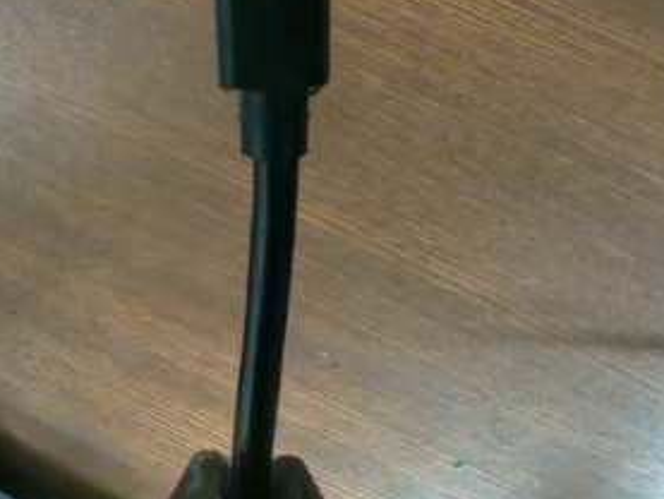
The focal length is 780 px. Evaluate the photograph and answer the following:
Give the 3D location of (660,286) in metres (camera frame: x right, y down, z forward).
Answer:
(0.118, 0.013, 0.295)

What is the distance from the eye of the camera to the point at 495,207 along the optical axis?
11.56 inches

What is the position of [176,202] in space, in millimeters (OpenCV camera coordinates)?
(-62, -19, 303)

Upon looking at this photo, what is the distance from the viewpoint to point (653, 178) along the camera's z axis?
0.943 feet

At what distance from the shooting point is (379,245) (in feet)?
0.98

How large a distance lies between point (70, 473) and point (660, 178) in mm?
262

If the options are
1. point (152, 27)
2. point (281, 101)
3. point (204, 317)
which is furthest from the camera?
point (204, 317)

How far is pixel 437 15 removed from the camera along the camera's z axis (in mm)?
282

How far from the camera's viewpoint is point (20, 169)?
305 mm

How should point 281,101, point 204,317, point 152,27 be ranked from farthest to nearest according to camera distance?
point 204,317 > point 152,27 > point 281,101

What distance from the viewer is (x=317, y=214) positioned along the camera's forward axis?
29.9cm

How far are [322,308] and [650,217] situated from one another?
0.12 metres

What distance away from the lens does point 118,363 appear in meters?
0.32

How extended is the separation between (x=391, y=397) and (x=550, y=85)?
0.13 meters

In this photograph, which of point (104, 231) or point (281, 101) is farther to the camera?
point (104, 231)

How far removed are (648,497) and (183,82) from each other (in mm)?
237

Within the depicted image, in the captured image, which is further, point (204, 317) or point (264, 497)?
point (204, 317)

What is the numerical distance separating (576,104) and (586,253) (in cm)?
5.4

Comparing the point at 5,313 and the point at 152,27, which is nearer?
the point at 152,27

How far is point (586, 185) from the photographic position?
0.29m

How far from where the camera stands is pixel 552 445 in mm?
310

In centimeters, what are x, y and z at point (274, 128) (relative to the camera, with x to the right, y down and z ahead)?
(-0.6, -1.3, 8.3)

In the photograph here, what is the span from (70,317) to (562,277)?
0.19 meters
